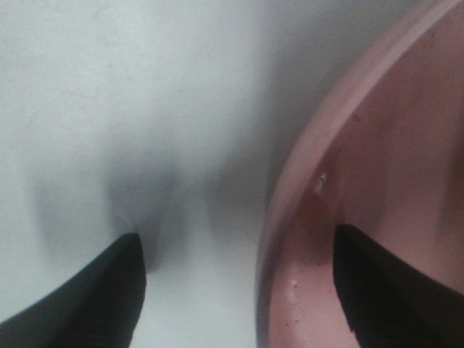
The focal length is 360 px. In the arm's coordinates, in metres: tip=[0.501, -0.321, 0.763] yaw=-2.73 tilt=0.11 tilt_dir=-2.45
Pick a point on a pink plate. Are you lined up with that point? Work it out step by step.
Pink plate: pixel (293, 173)
Going straight down, the gripper lands at: (231, 248)
Error right in the image ~ 0.021 m
Error up in the image ~ 0.027 m
Image right, in the arm's axes = (cos(yaw), sin(yaw)) = (cos(-2.73), sin(-2.73)) = (-0.916, -0.400)
Image up, in the arm's axes = (-sin(yaw), cos(yaw)) = (0.400, -0.916)
Move = error right * image right + error up * image up = 0.021 * (-0.916, -0.400) + 0.027 * (0.400, -0.916) = (-0.008, -0.033) m
Target = tip + move = (0.501, -0.321) + (-0.008, -0.033) = (0.493, -0.354) m
Length of the move = sqrt((-0.008)**2 + (-0.033)**2) = 0.034 m
Lined up (within 0.02 m)? 0.034 >= 0.02, so no
